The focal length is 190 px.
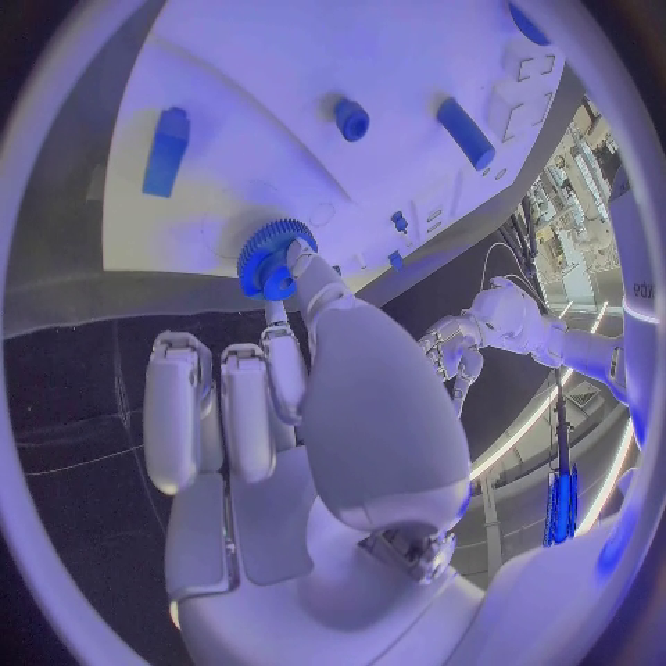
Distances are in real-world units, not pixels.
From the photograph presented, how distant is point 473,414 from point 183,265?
1.317 m

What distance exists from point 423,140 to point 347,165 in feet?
0.191

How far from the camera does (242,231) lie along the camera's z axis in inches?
4.73

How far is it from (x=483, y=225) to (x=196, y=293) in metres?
0.608

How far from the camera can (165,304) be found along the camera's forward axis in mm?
138

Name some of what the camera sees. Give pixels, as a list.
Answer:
- board (264, 85)
- gear (271, 260)

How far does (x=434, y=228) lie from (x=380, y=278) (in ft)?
0.513

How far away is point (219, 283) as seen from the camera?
0.160m

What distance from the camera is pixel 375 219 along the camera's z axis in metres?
0.184

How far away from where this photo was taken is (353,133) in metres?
0.063

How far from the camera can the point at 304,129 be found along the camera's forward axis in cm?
6.6

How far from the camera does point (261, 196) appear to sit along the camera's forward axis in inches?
4.06

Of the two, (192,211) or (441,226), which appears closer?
(192,211)

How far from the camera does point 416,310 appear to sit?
2.475 ft

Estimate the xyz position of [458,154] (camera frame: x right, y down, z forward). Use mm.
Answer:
(129, -139, 123)

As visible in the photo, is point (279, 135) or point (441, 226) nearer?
point (279, 135)

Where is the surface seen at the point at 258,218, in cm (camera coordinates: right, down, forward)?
(-4.8, -6.5, 11.8)

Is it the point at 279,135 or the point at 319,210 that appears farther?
the point at 319,210
